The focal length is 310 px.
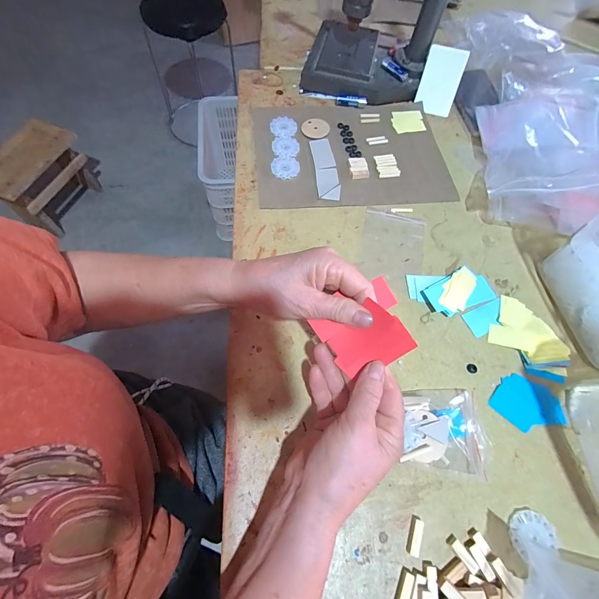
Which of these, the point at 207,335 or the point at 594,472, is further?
the point at 207,335

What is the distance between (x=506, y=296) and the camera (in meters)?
0.377

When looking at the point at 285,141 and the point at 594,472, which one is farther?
the point at 285,141

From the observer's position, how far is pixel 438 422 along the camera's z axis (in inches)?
11.09

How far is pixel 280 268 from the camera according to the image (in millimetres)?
254

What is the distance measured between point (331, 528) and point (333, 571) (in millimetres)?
92

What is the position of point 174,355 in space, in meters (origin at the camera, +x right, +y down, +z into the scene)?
(-0.427, 0.191, 1.062)

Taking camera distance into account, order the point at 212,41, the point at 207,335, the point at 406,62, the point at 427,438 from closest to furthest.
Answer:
the point at 427,438 < the point at 406,62 < the point at 207,335 < the point at 212,41

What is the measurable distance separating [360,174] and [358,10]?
257mm

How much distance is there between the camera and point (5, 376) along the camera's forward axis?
188mm

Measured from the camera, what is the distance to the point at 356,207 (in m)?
0.422

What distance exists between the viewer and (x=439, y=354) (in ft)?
1.119

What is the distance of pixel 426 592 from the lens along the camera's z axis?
24.6cm

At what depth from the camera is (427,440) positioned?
0.276m

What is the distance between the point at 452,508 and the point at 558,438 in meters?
0.134

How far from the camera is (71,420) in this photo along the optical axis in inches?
8.95

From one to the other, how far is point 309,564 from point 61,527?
6.56 inches

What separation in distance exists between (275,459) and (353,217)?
30.2cm

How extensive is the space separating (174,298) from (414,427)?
24.8 centimetres

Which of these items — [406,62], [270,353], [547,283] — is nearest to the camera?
[270,353]

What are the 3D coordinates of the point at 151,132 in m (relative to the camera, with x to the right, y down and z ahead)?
(-0.726, -0.819, 1.529)

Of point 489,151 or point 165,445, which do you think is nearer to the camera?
point 165,445

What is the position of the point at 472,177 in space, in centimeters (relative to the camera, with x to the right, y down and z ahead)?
(25.6, -18.1, 46.1)
